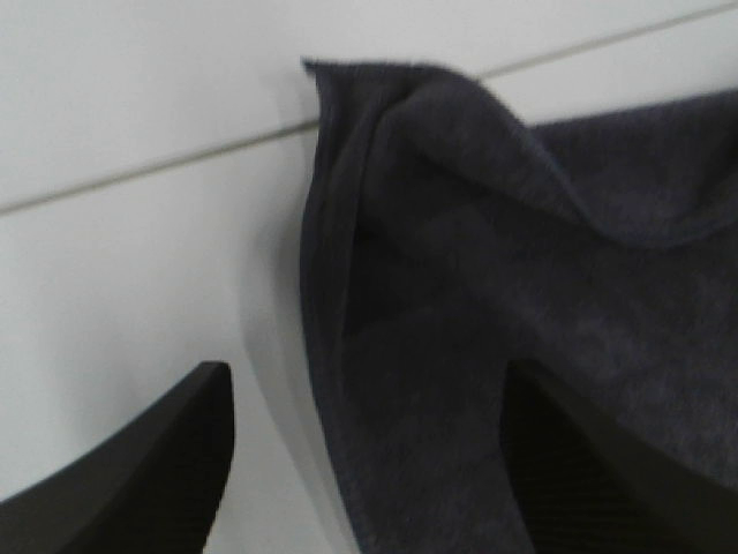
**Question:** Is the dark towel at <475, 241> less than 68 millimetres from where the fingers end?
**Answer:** No

